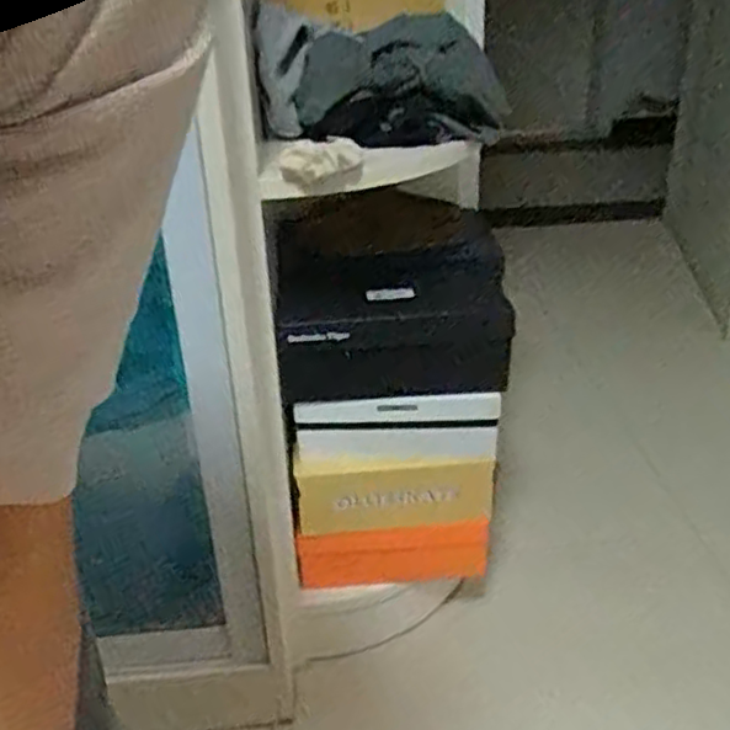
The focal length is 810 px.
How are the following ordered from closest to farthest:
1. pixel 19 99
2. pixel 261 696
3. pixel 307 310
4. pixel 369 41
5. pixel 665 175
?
1. pixel 19 99
2. pixel 369 41
3. pixel 307 310
4. pixel 261 696
5. pixel 665 175

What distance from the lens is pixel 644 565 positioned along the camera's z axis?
1.50 metres

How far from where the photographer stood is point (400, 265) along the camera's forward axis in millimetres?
1127

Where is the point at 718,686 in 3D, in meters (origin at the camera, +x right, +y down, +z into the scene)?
(0.552, 0.502, 1.260)

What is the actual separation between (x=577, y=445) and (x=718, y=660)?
0.76 meters

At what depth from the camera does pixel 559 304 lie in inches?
89.14

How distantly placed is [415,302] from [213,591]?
0.47 meters

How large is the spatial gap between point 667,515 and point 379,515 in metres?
0.80

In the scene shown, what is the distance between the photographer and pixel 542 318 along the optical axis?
2.24 m

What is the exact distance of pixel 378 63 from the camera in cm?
97.0

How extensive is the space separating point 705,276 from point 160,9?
7.255ft

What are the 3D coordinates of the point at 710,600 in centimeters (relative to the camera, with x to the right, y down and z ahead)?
(59.1, 40.2, 137.6)

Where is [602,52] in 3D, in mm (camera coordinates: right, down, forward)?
(725, -953, 2456)

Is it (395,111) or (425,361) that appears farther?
(425,361)

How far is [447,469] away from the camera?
1.16 metres

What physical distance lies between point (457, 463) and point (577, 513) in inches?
34.85

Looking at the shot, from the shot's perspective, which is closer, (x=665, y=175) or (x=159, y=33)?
(x=159, y=33)

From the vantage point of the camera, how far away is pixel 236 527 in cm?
100.4

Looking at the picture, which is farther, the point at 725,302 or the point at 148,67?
the point at 725,302

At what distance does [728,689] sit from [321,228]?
94.1 centimetres

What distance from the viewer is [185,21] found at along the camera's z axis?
0.832 ft

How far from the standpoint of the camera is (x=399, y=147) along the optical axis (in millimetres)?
973

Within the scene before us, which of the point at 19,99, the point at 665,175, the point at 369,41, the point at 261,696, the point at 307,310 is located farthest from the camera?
the point at 665,175
